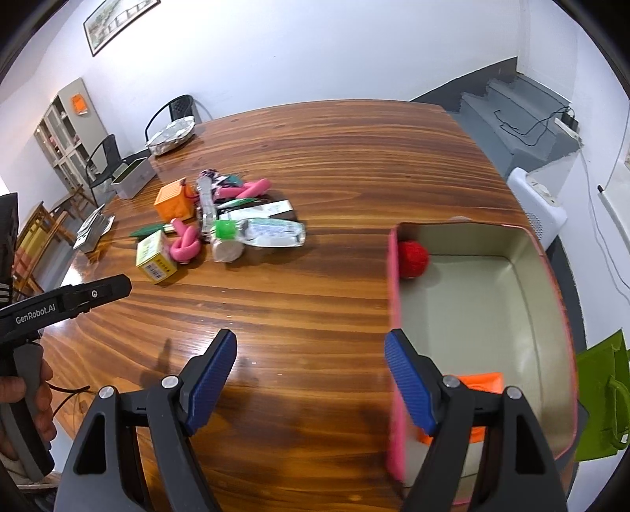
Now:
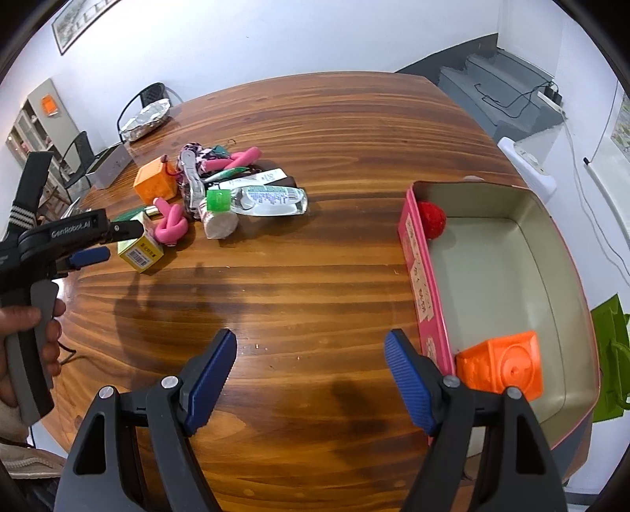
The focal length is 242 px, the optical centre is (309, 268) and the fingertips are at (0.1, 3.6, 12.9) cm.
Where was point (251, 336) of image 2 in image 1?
[244, 351]
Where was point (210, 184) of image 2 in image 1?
[223, 211]
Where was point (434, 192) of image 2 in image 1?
[423, 231]
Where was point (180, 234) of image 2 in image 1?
[193, 255]
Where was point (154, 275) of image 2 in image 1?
[167, 287]
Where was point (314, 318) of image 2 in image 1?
[299, 341]
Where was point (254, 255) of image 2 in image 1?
[254, 280]
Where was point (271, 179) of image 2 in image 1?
[276, 211]
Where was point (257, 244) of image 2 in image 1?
[258, 270]
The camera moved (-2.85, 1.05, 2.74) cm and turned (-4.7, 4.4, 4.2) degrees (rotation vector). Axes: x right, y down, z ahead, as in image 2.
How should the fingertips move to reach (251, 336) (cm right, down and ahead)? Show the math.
Match in image 1: (244, 351)
Lens distortion: too large to triangulate
Depth ≈ 20.1 cm
Right of the camera ≈ -5.1 cm
Down from the camera ≈ 5.9 cm
Offset = (right, down, depth) − fingertips = (-5.1, 5.9, 20.1) − (0.1, 3.6, 12.9) = (-5.2, 2.3, 7.2) cm
Between the fingers? no
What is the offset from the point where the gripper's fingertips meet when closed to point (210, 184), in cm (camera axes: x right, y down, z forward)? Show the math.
Match in image 1: (223, 211)
Lens distortion: too large to triangulate
Depth ≈ 28.6 cm
Right of the camera ≈ -13.1 cm
Down from the camera ≈ -11.1 cm
Offset = (right, down, depth) − fingertips = (-13.1, -11.1, 28.6) − (0.1, 3.6, 12.9) = (-13.2, -14.7, 15.7) cm
Between the fingers? no
